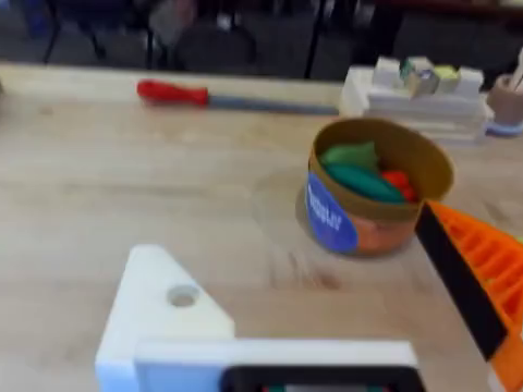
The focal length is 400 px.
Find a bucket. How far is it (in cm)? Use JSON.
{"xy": [361, 227], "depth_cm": 37.7}
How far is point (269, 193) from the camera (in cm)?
48.5
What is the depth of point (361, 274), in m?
0.413
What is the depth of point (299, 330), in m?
0.369
